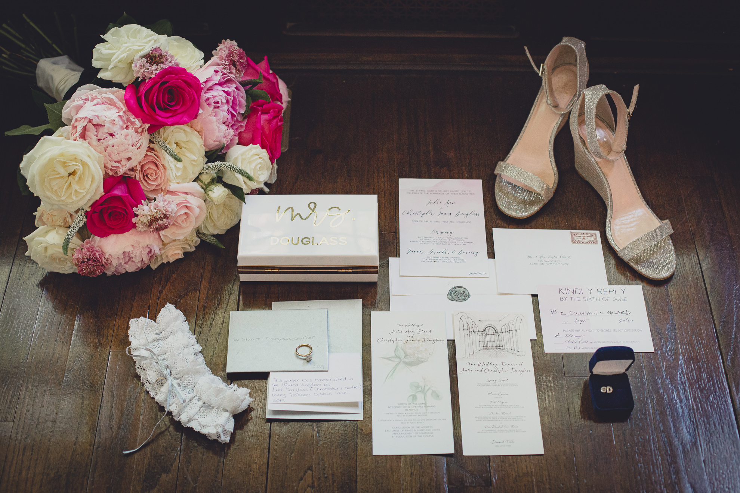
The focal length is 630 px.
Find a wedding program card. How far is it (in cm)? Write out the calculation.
Position in the image: (496, 385)
Opposite edges: (487, 313), (506, 455)
Span in pixels = sqrt((506 - 487)**2 + (455 - 313)**2) = 143 px
Physical span ~ 16.3 cm
Depth = focal length * physical span / span in pixels = 630 * 16.3 / 143 = 71.8 cm
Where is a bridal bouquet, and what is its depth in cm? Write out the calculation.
Position in the image: (147, 151)
Opposite edges: (27, 242), (267, 63)
Span in pixels = sqrt((267 - 27)**2 + (242 - 63)**2) = 299 px
Physical span ~ 33.1 cm
Depth = focal length * physical span / span in pixels = 630 * 33.1 / 299 = 69.7 cm
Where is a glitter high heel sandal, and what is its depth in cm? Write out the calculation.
Position in the image: (619, 183)
Opposite edges: (584, 90), (656, 279)
Span in pixels = sqrt((656 - 584)**2 + (279 - 90)**2) = 202 px
Physical span ~ 25.8 cm
Depth = focal length * physical span / span in pixels = 630 * 25.8 / 202 = 80.5 cm
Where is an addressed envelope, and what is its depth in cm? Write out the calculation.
Position in the image: (548, 259)
Opposite edges: (496, 259), (602, 259)
Span in pixels = 602 - 496 = 106 px
Physical span ~ 13.2 cm
Depth = focal length * physical span / span in pixels = 630 * 13.2 / 106 = 78.5 cm
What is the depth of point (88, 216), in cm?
67.5
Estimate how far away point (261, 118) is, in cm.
75.6
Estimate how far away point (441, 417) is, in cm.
69.6
